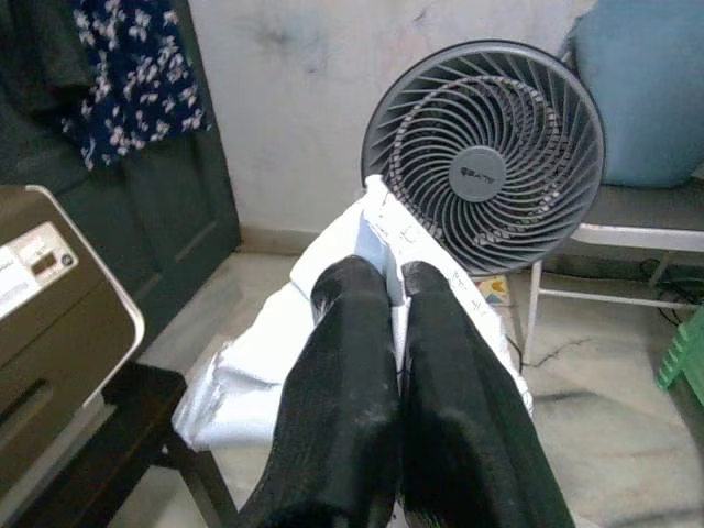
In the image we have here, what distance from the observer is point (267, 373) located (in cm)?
10.2

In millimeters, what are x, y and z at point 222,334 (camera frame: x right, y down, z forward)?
(-349, 206, 1215)

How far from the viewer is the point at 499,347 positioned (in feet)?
0.38

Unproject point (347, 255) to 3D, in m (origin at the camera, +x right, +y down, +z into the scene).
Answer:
(-0.001, -0.001, 0.102)

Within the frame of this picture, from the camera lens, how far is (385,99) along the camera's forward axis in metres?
0.46

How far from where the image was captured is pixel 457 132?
46.2cm

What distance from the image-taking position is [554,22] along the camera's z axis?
103.2cm

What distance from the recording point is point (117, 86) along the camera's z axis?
96.1 cm

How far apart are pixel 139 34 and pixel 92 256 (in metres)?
0.76

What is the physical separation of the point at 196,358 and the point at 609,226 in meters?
1.00

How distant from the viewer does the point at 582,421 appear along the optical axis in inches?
36.05

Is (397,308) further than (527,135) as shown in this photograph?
No

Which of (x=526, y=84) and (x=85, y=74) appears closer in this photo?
(x=526, y=84)

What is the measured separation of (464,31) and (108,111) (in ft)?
2.75

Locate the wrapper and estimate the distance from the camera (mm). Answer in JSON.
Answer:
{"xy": [264, 339], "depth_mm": 106}

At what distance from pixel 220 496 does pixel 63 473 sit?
0.28 metres

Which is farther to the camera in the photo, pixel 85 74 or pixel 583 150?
pixel 85 74

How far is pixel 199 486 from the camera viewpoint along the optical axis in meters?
0.68
